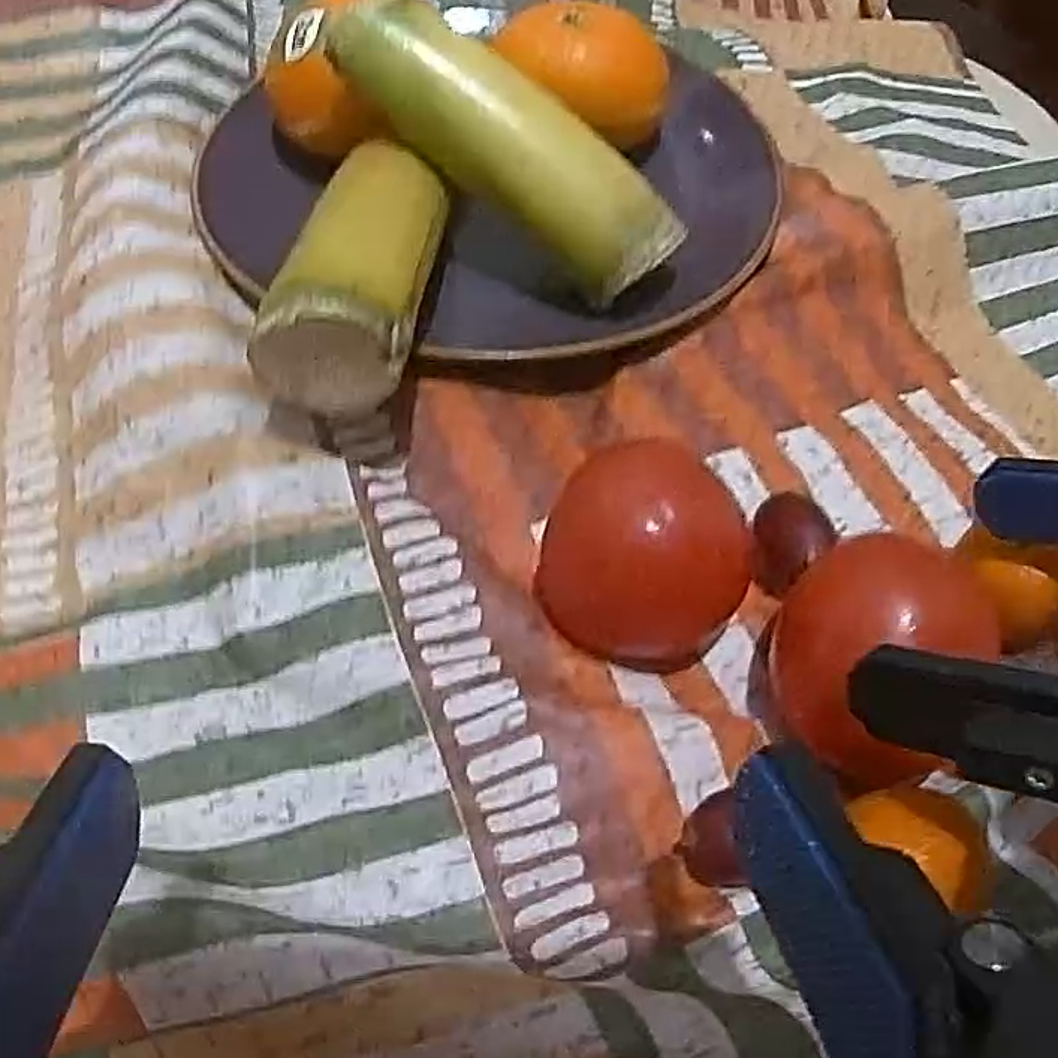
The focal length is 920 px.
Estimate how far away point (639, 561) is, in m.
0.177
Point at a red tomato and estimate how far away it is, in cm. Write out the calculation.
Location: (648, 551)
Opposite edges: (597, 655), (696, 457)
Size in the image = √((696 - 597)² + (655 - 457)²) = 221 px
True size ≈ 4.6 cm
Depth = focal length · true size / size in the image = 920 · 4.6 / 221 = 19.1 cm
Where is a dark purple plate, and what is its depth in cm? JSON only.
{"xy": [499, 301], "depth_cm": 26.0}
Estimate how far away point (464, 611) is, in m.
0.197
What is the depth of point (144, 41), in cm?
33.5
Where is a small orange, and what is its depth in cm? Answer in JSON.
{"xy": [599, 57], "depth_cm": 26.7}
